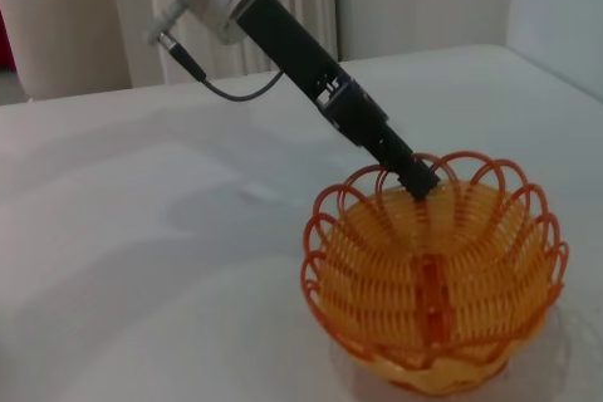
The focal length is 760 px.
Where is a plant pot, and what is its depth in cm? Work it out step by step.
Location: (60, 27)
Edge pixels: (9, 38), (119, 17)
Span in the image = √((119 − 9)² + (38 − 17)²) = 112 px
Real span ≈ 25.3 cm
Depth = focal length × real span / span in the image = 760 × 25.3 / 112 = 171.7 cm
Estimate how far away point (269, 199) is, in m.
0.53
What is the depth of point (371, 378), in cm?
36.9
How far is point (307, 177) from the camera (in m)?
0.56
